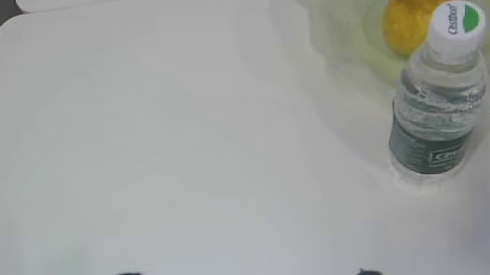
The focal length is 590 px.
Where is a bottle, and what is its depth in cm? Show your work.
Location: (441, 89)
Opposite edges: (400, 79), (481, 102)
Span in the image = sqrt((481 - 400)**2 + (102 - 79)**2) = 84 px
Physical span ~ 5.5 cm
Depth = focal length * physical span / span in the image = 590 * 5.5 / 84 = 38.6 cm
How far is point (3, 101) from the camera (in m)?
0.618
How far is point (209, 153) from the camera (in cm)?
54.4
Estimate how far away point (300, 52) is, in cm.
58.2
